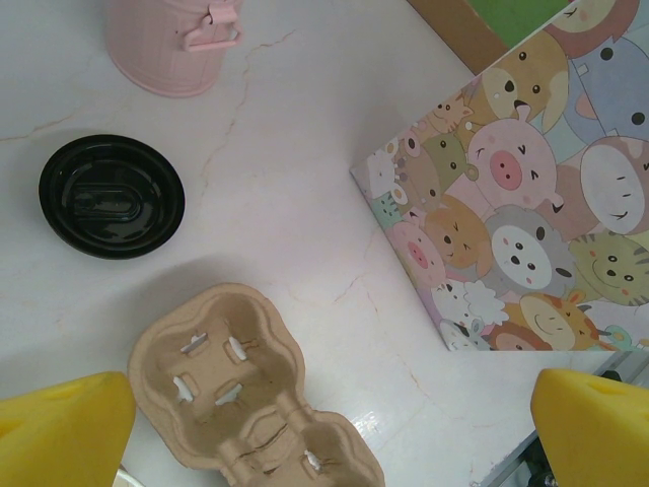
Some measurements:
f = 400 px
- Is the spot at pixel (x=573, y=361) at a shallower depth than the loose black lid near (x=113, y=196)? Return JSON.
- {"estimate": false}
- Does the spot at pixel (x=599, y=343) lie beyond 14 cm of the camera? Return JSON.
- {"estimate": true}
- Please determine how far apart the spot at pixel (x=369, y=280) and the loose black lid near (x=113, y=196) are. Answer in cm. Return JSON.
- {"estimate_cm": 22.7}
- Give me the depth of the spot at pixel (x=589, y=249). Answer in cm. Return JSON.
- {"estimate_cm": 24.1}
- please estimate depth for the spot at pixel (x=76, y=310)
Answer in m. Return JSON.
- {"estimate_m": 0.267}
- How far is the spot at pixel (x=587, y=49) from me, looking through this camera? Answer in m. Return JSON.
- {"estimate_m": 0.205}
